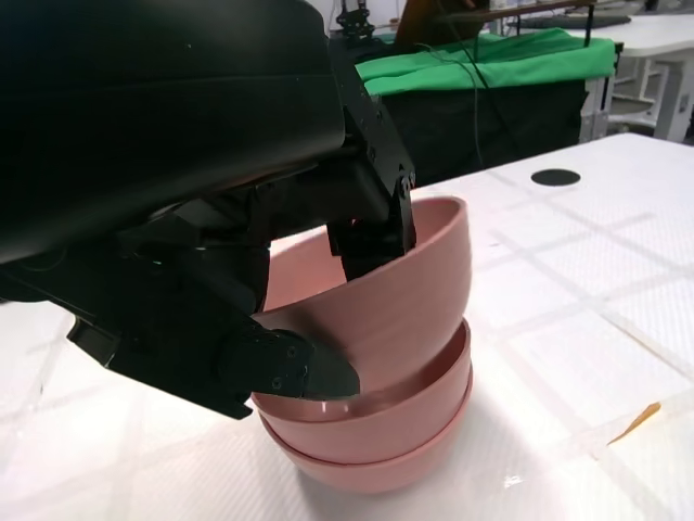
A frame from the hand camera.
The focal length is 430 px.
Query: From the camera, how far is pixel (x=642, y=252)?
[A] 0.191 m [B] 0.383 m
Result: B
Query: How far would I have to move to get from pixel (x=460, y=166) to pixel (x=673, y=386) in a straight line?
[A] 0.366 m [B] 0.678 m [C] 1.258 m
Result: B
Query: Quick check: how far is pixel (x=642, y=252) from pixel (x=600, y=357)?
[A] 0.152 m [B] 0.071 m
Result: A
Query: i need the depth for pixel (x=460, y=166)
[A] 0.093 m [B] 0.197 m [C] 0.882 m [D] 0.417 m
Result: C
